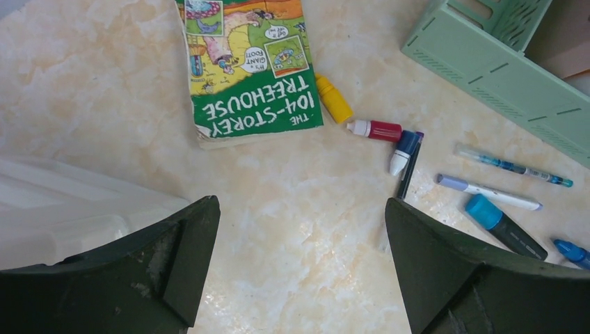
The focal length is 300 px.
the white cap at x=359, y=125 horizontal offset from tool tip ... Right: 6 cm.
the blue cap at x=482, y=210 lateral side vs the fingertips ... Right.
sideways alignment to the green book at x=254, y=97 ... Left: 5 cm.
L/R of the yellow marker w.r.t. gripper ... Right.
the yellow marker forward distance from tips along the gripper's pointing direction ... 19 cm.
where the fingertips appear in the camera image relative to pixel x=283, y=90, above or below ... Below.
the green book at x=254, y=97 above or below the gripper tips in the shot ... Above.
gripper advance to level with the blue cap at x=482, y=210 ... 10 cm.
